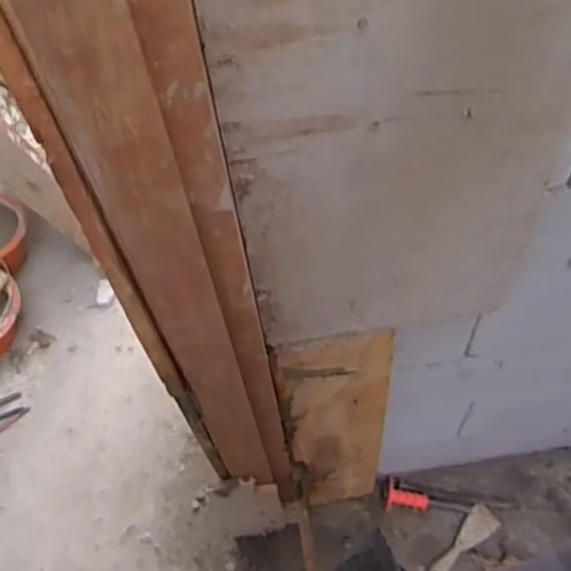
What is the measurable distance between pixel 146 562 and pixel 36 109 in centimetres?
129.4

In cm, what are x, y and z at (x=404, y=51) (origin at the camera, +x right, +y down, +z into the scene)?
(9.0, -17.8, 49.9)

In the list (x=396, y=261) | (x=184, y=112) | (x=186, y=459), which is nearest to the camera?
(x=184, y=112)

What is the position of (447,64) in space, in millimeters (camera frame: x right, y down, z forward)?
(127, -173, 514)

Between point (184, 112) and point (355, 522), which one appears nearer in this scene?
point (184, 112)

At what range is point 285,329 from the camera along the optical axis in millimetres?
836

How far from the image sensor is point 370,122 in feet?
1.840

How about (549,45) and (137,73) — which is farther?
(549,45)

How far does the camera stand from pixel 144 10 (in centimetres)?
40.6

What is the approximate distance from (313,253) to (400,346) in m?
0.297

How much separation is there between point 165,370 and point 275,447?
40.6 cm

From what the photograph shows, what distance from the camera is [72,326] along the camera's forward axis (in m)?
1.862

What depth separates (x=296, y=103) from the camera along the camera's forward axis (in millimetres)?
533

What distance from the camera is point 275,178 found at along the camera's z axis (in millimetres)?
601

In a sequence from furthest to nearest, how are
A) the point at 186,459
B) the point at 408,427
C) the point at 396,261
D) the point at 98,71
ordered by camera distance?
the point at 186,459 > the point at 408,427 > the point at 396,261 > the point at 98,71

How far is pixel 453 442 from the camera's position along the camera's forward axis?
140.5 cm

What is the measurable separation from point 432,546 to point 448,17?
4.328ft

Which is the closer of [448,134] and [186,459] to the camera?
[448,134]

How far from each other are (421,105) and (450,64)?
4.6cm

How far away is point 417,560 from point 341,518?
190 mm

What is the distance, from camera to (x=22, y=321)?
6.079ft

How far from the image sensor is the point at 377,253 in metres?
0.718

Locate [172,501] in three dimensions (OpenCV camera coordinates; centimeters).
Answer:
(-26.6, 51.1, 159.6)
